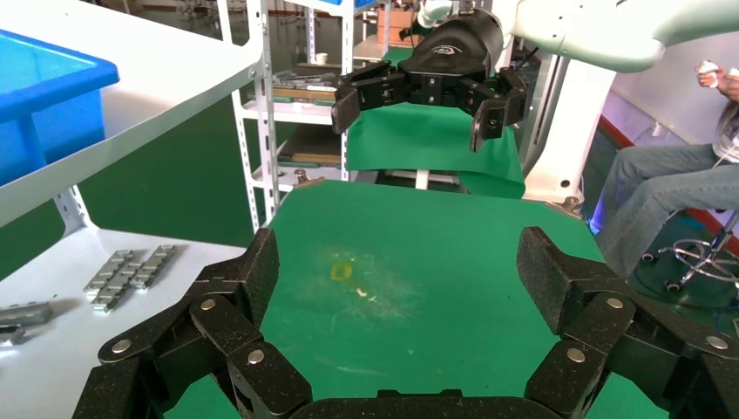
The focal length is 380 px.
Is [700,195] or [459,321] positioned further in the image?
[700,195]

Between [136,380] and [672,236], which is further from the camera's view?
[672,236]

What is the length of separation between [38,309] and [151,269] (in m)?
0.15

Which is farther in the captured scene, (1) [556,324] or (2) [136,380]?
(1) [556,324]

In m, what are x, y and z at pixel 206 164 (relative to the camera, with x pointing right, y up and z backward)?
(-0.975, 0.294, -2.241)

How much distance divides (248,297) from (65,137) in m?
0.26

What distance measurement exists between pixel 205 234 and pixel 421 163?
1043 millimetres

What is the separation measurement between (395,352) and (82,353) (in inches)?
17.26

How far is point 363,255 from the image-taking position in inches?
23.44

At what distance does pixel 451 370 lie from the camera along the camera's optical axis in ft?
1.44

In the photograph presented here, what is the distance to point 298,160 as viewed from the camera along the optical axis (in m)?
1.57

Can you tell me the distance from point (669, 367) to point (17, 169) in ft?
1.13

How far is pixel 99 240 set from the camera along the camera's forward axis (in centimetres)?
72.6

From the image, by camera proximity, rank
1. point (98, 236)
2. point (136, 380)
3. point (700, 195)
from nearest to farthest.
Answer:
point (136, 380), point (98, 236), point (700, 195)

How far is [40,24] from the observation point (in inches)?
24.40

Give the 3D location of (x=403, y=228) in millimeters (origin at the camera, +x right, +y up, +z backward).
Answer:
(56, -24, -660)

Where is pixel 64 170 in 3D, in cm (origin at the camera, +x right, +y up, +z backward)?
(-21.8, 3.1, -26.8)

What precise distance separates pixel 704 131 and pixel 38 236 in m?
3.35

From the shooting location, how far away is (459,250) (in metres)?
0.62

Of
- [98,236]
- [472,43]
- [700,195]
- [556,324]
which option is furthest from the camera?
[700,195]

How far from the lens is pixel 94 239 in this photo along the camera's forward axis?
0.72 m

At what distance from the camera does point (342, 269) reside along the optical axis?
0.56 meters

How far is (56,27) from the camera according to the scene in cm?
61.3
